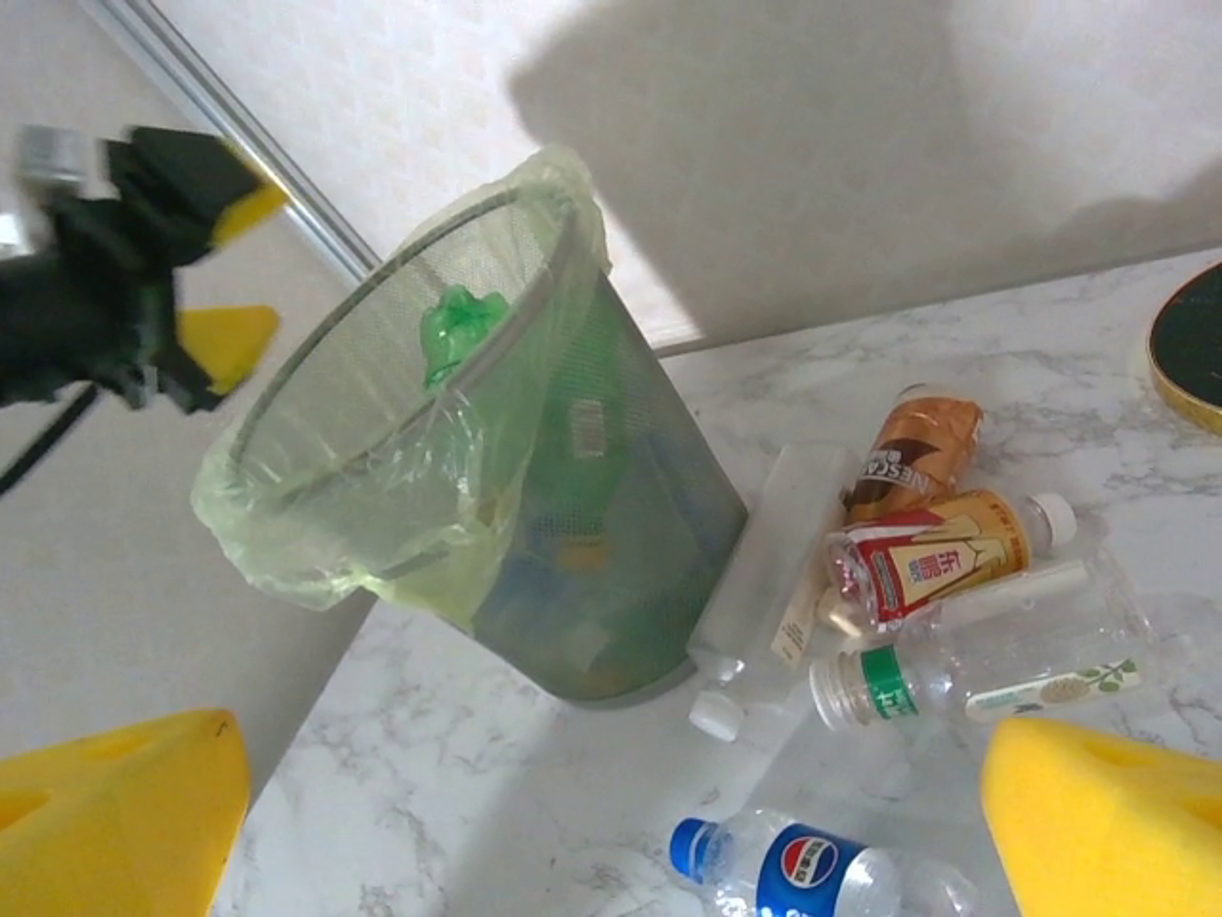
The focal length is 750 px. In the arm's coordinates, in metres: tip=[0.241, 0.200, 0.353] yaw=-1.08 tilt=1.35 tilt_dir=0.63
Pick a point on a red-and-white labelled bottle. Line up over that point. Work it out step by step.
Red-and-white labelled bottle: at (936, 554)
Where the gripper would land: below the picture
Error right in the picture ≈ 0.035 m
Error up in the picture ≈ 0.227 m
Picture right, in the arm's axes = (cos(yaw), sin(yaw)) = (cos(-1.08), sin(-1.08)) = (0.471, -0.882)
Picture up, in the arm's axes = (-sin(yaw), cos(yaw)) = (0.882, 0.471)
Move = error right * picture right + error up * picture up = 0.035 * (0.471, -0.882) + 0.227 * (0.882, 0.471) = (0.217, 0.076) m
Target = tip + move = (0.241, 0.200) + (0.217, 0.076) = (0.458, 0.276) m
Length of the move = sqrt(0.217^2 + 0.076^2) = 0.230 m
Lined up already (within 0.02 m)? 0.230 >= 0.02, so no
